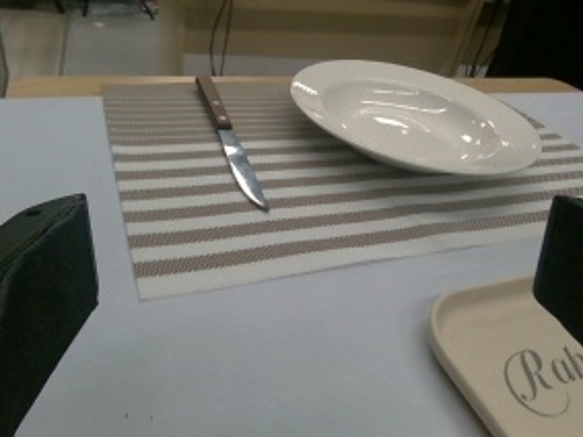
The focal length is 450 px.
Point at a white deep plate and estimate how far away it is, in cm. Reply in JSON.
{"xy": [415, 118], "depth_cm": 43.3}
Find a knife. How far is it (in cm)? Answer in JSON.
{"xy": [242, 167], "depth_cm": 32.7}
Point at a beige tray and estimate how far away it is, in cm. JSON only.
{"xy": [551, 402], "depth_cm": 20.3}
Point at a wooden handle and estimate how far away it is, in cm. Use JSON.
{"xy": [209, 91], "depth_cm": 41.4}
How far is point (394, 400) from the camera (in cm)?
19.6
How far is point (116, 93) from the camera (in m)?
0.403
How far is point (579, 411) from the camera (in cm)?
20.2
